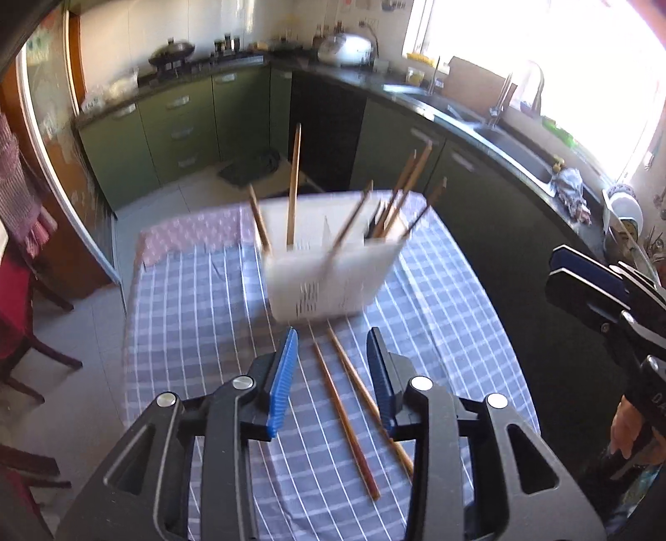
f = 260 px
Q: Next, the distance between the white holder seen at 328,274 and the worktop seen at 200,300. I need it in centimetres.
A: 21.3
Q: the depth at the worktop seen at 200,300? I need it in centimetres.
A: 34.0
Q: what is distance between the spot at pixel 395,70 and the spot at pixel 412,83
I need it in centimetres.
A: 26.8
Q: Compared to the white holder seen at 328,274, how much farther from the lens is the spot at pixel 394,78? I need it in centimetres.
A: 84.9
